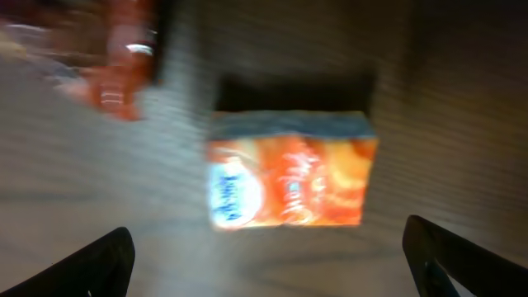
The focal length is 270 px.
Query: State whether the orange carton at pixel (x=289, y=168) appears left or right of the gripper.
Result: right
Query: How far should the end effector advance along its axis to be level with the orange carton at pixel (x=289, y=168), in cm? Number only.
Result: 2.1
